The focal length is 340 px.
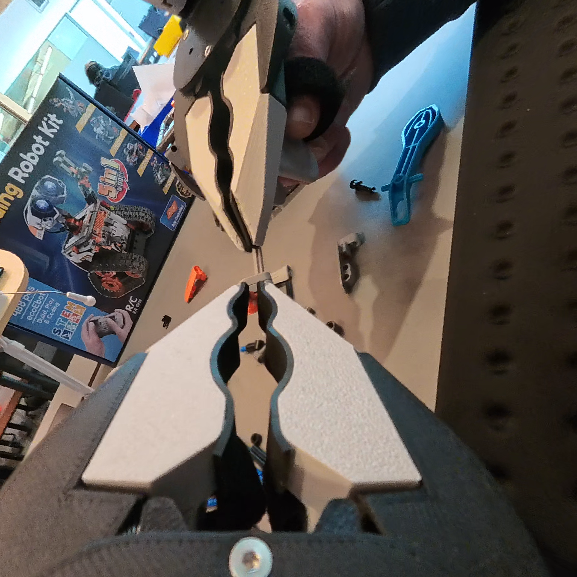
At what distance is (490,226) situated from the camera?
178 millimetres

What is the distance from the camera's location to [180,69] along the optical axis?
0.218 m

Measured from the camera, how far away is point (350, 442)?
69 mm

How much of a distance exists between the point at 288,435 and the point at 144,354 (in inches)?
1.81

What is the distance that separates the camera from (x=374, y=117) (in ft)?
1.090

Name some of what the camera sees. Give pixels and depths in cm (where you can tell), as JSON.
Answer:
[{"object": "thin grey strip", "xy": [258, 261], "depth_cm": 16.3}, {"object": "kit box", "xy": [66, 245], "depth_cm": 42.6}, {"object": "black perforated mat", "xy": [554, 223], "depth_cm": 16.0}, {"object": "orange pin", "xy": [251, 303]}]

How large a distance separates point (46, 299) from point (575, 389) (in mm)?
490

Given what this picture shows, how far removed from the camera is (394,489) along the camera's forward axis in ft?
0.202

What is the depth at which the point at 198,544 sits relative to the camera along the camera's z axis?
0.152 feet

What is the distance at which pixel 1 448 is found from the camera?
2918mm

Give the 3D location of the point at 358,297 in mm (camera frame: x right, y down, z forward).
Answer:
(45, 7, 236)

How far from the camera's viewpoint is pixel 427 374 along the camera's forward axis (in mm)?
179

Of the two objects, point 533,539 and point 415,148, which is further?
point 415,148

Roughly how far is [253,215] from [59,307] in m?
0.382

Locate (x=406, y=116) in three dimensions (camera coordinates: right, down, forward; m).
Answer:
(0.091, -0.135, 0.303)

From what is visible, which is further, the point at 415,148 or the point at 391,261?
the point at 415,148

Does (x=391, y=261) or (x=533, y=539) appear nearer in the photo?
(x=533, y=539)
